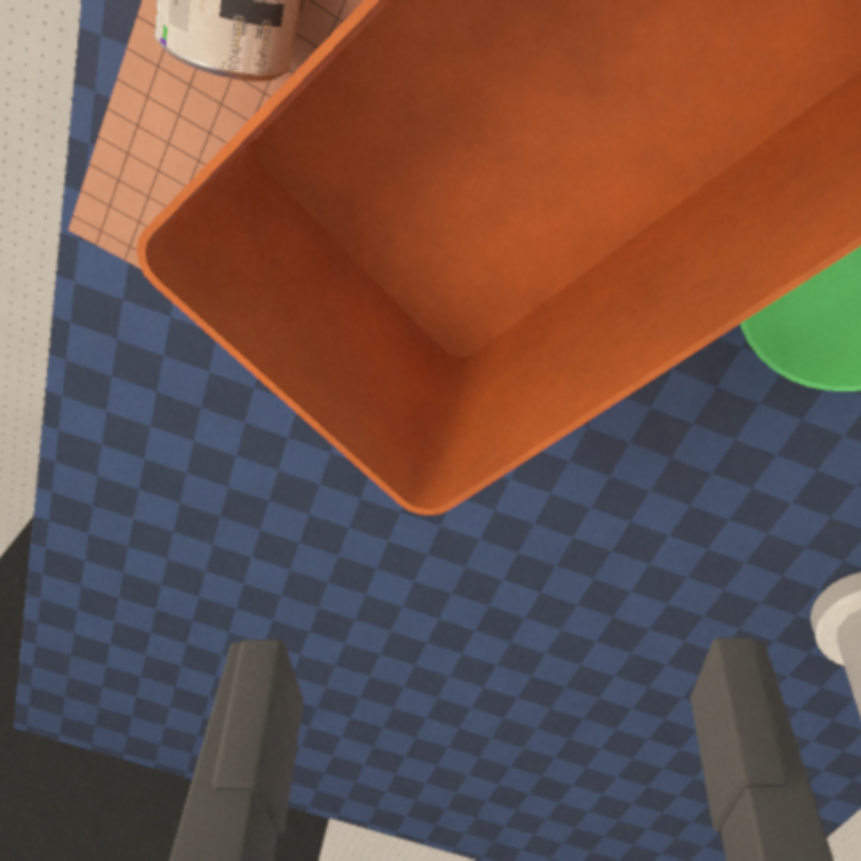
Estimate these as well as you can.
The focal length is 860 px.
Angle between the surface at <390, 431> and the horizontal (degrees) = 90
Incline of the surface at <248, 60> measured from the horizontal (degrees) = 37
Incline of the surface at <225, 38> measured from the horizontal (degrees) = 16
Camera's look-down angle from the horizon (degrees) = 55
